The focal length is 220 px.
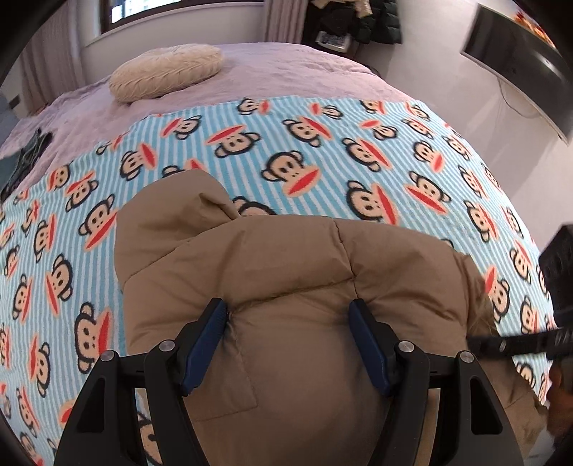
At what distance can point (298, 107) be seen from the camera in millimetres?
384

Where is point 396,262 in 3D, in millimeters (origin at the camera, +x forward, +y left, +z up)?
(108, -58, -10)

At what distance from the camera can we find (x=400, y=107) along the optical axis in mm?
442

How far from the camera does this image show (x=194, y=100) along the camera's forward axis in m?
0.384

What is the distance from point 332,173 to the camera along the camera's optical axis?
0.294 m

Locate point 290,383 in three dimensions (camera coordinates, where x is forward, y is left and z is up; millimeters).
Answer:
(85, -1, -62)

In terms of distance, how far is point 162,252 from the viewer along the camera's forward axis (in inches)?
4.83

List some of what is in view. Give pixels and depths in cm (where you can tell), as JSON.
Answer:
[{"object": "tan padded jacket", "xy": [287, 272], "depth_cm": 10.9}, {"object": "cream round cushion", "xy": [164, 70]}, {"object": "pale mauve sheet", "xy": [287, 68], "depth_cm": 55.1}, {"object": "dark curved screen", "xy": [518, 57]}, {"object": "blue-striped monkey-print blanket", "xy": [321, 151], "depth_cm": 31.7}]

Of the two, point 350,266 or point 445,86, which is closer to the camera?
point 350,266

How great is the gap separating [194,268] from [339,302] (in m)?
0.079

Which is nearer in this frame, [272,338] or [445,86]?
[272,338]

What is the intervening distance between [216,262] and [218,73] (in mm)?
656

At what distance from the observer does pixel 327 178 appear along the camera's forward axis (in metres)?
0.287

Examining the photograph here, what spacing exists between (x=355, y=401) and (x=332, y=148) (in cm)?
33.4

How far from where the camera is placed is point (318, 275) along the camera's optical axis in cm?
11.0

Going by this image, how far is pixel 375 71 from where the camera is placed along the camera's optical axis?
4.167 ft

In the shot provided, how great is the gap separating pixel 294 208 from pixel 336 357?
7.39 inches

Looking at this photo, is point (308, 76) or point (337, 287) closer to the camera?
point (337, 287)
